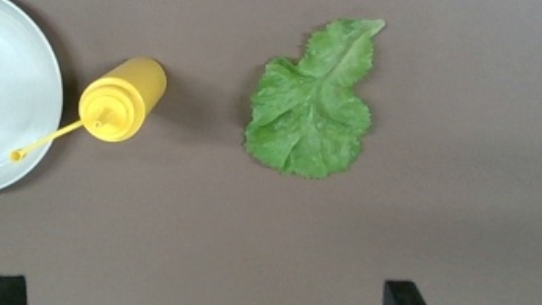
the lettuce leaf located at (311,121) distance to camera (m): 0.57
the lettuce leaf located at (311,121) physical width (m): 0.10
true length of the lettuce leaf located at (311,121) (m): 0.14
